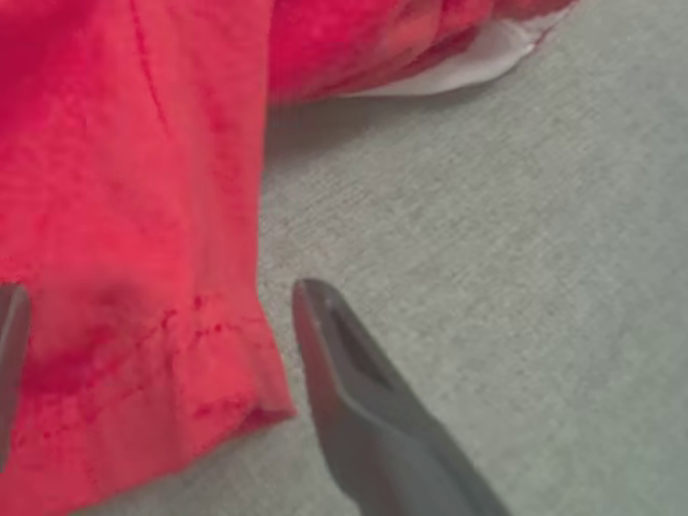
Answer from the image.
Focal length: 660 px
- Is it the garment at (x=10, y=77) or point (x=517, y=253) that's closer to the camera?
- The garment at (x=10, y=77)
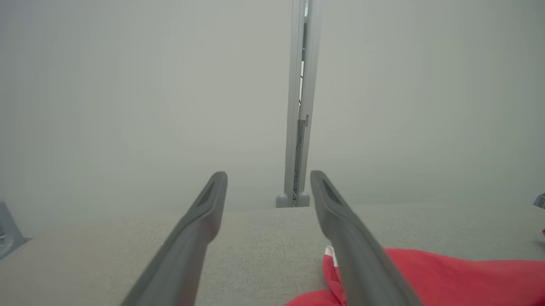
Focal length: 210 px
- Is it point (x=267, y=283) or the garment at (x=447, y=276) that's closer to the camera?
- The garment at (x=447, y=276)
